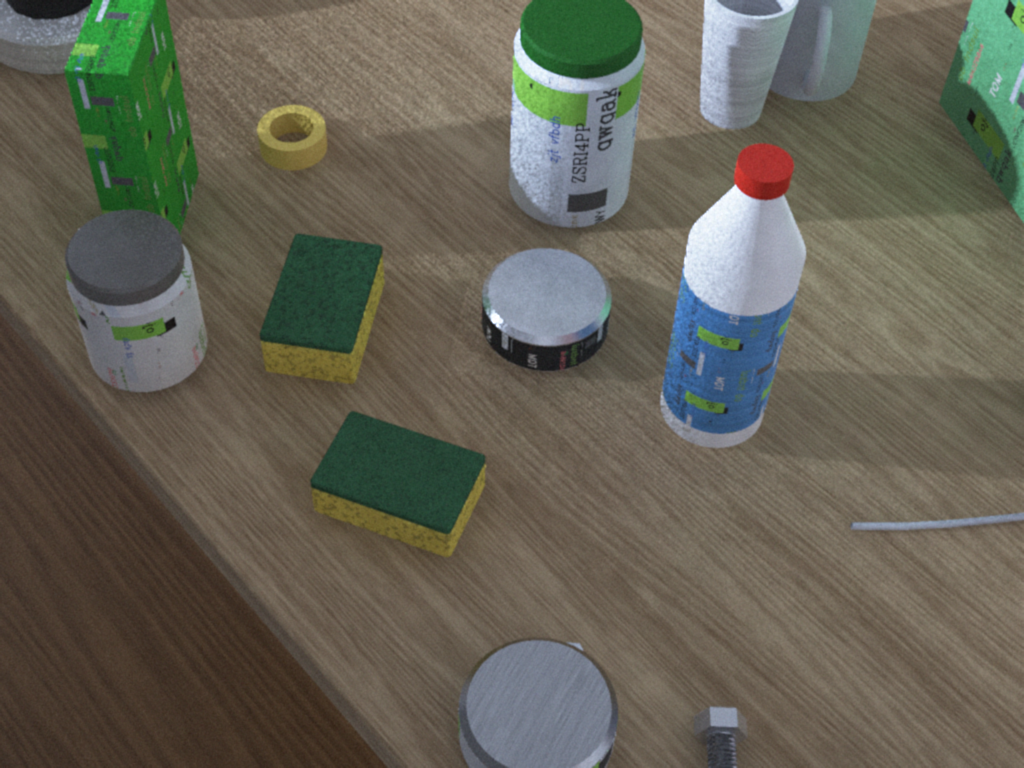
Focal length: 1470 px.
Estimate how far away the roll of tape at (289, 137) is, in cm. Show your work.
True size ~ 4.9 cm
Endpoints: (258, 137), (326, 137)
Size in the image = 326 - 258 = 68 px
Distance = focal length * true size / size in the image = 1470 * 4.9 / 68 = 105.9 cm
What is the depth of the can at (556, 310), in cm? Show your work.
True size ~ 8.3 cm
Endpoints: (482, 310), (610, 310)
Size in the image = 610 - 482 = 128 px
Distance = focal length * true size / size in the image = 1470 * 8.3 / 128 = 95.3 cm
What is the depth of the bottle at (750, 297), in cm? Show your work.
True size ~ 6.5 cm
Endpoints: (680, 285), (792, 305)
Size in the image = sqrt((792 - 680)**2 + (305 - 285)**2) = 114 px
Distance = focal length * true size / size in the image = 1470 * 6.5 / 114 = 83.8 cm
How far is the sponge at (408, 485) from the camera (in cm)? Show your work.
True size ~ 9.4 cm
Endpoints: (324, 456), (473, 508)
Size in the image = sqrt((473 - 324)**2 + (508 - 456)**2) = 158 px
Distance = focal length * true size / size in the image = 1470 * 9.4 / 158 = 87.5 cm
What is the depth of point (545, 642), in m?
0.80
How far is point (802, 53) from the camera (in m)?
1.10
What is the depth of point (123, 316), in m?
0.88
